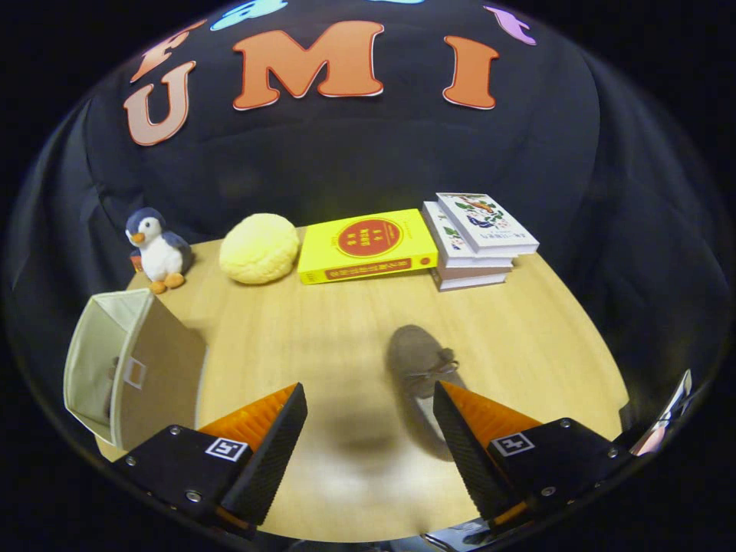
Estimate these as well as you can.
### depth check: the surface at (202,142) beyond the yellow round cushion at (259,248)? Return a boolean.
true

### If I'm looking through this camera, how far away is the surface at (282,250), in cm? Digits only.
44.5

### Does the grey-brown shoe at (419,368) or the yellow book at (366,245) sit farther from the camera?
yellow book

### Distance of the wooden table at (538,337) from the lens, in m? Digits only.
0.365

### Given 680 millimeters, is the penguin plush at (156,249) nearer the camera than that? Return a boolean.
true

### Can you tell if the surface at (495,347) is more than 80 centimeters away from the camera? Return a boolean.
false

